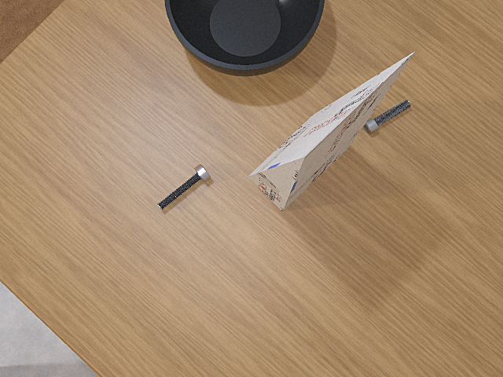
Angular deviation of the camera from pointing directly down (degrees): 10°
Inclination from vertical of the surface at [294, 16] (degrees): 46°
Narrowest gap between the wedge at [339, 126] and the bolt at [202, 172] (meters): 0.031 m
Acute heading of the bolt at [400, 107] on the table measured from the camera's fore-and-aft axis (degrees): 59°
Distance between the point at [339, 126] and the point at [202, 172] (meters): 0.200 m
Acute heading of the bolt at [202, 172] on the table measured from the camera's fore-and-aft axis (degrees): 50°
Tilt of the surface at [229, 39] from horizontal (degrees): 0°
